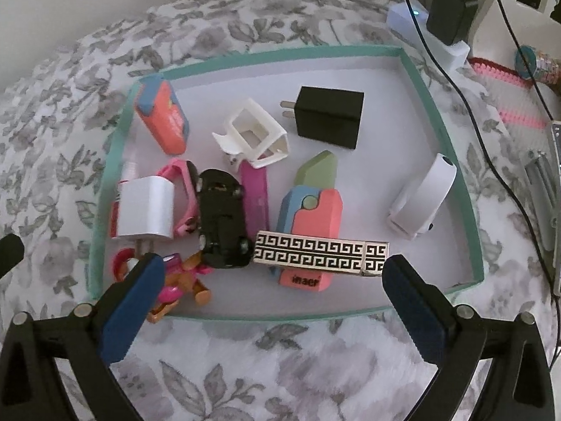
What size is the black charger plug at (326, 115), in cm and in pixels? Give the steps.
Real span ≈ 5.3 cm
Opposite edges: (290, 110), (360, 121)
Span in pixels = √((360 - 290)² + (121 - 110)²) = 71 px
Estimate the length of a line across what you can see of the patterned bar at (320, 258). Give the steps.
Real span ≈ 1.9 cm
Opposite edges: (319, 270), (322, 238)
Span in pixels = √((322 - 319)² + (270 - 238)²) = 32 px
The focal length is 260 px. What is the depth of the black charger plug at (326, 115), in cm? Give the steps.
Depth = focal length × real span / span in pixels = 260 × 5.3 / 71 = 19.4 cm
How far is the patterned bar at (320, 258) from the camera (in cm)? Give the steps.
Depth = focal length × real span / span in pixels = 260 × 1.9 / 32 = 15.4 cm
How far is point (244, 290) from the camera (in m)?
0.174
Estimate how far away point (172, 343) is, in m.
0.162
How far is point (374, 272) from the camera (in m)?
0.140
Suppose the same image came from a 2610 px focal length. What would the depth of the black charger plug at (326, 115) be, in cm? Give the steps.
Depth = focal length × real span / span in pixels = 2610 × 5.3 / 71 = 194.8 cm
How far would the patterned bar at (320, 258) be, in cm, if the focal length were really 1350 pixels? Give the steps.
Depth = focal length × real span / span in pixels = 1350 × 1.9 / 32 = 80.2 cm
